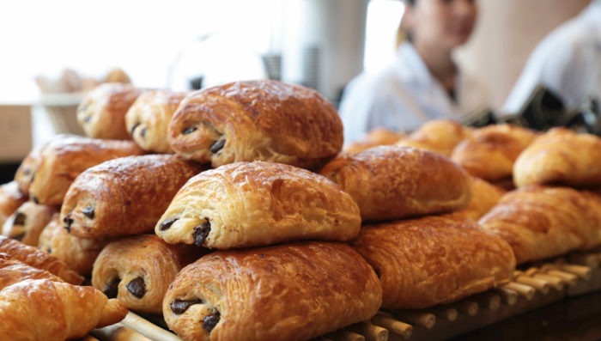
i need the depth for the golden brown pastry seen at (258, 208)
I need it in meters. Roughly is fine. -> Looks like 0.51 m.
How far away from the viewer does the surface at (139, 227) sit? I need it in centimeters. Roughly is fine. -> Its depth is about 56 cm.
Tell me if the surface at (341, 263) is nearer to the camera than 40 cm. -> No
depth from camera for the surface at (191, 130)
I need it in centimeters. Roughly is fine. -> That's 57 cm.
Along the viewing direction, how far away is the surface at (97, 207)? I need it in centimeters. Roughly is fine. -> 55 cm, roughly.
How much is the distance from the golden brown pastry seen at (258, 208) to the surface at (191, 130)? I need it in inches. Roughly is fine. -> Straight line: 4 in.
